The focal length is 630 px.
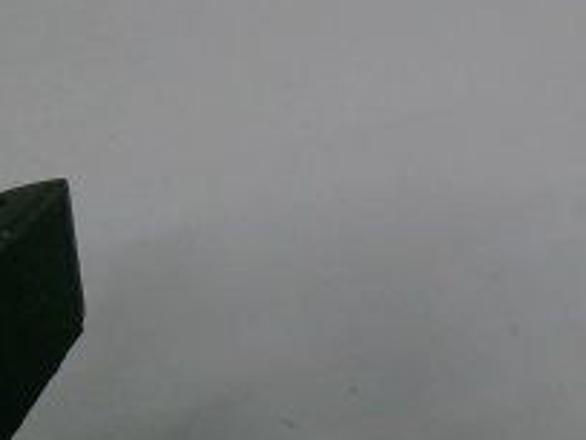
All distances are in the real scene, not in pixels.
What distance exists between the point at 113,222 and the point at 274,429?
2.34 inches

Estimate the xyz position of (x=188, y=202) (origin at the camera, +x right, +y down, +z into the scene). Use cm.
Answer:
(-2.5, -0.4, 15.0)

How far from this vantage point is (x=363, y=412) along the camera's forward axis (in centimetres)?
12.5

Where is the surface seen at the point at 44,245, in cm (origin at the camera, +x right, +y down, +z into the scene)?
(-3.3, 0.3, 8.4)

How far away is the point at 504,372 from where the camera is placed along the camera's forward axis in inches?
5.15

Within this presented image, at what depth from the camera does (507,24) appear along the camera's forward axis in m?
0.193

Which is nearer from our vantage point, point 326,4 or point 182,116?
point 182,116

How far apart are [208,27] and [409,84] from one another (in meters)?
0.061

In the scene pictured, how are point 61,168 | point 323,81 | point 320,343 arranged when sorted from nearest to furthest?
point 320,343 < point 61,168 < point 323,81

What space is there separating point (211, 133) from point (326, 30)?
0.174 ft

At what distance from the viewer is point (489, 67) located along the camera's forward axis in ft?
0.597

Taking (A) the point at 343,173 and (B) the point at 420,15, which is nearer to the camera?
(A) the point at 343,173

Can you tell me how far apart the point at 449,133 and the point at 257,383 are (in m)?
0.085

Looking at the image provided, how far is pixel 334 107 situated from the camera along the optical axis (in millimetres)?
169

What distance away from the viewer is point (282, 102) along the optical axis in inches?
6.65

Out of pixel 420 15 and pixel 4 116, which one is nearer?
pixel 4 116

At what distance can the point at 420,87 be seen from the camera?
0.175 meters

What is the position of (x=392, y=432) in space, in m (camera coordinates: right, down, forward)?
(0.020, 0.042, 0.123)

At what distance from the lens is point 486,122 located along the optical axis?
17.0 centimetres

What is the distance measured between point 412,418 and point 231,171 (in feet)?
0.235

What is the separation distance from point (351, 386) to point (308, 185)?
5.1 centimetres

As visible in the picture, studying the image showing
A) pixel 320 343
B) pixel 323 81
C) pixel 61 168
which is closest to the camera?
pixel 320 343

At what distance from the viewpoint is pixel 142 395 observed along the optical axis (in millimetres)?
124
